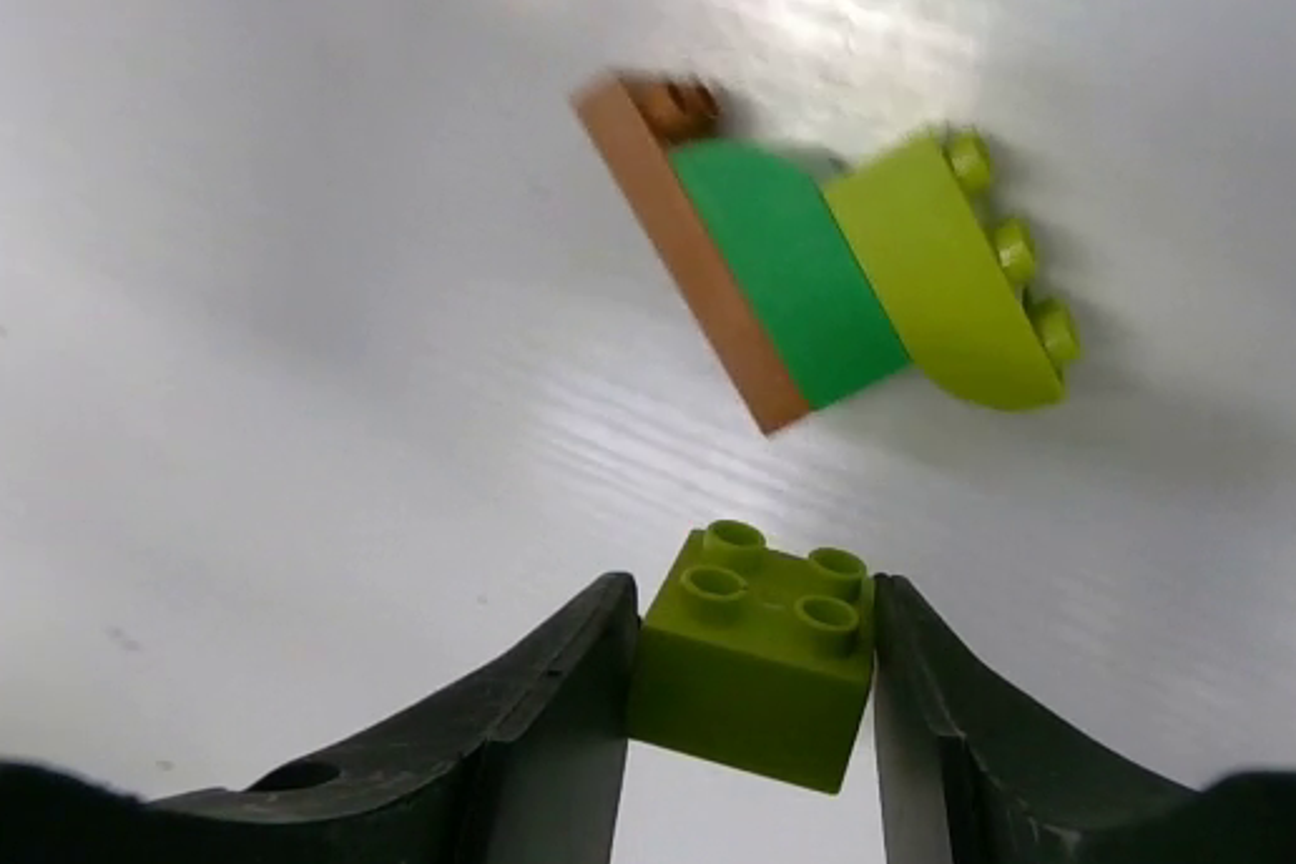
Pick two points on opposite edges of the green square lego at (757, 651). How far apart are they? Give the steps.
Actual size: about 3.2 cm
Edge pixels: (726, 765), (784, 554)
Size in the image = sqrt((784 - 726)^2 + (765 - 554)^2) = 219 px
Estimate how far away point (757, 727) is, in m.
0.13
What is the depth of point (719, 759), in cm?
13.3
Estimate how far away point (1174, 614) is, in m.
0.20
